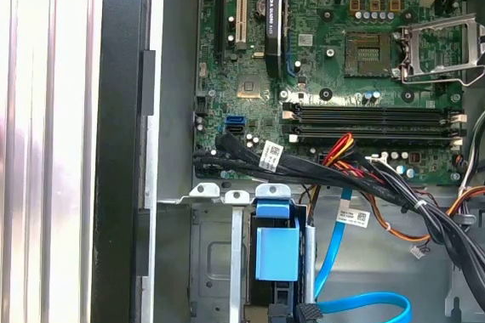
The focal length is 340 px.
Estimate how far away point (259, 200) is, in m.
0.17
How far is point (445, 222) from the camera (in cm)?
23.8
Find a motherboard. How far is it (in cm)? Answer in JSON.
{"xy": [301, 59], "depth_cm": 31.3}
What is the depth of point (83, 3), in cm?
33.8
